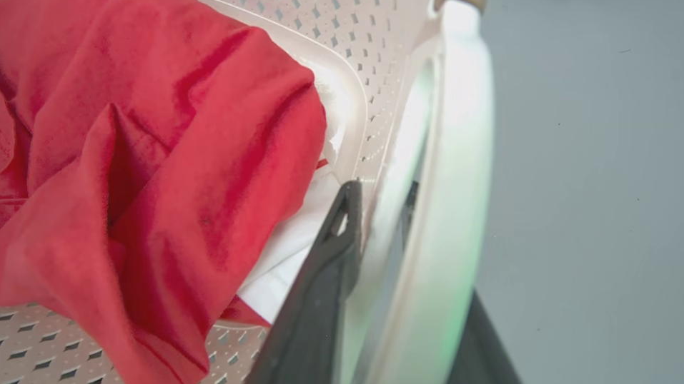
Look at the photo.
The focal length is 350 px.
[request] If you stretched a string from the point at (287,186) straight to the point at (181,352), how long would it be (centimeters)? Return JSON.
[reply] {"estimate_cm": 9}
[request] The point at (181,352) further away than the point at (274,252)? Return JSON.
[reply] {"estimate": false}
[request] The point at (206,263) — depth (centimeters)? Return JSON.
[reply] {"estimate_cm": 17}
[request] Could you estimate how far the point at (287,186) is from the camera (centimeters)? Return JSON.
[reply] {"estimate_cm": 19}
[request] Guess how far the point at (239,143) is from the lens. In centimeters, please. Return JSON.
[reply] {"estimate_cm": 18}
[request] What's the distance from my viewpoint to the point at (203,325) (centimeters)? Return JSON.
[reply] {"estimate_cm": 17}
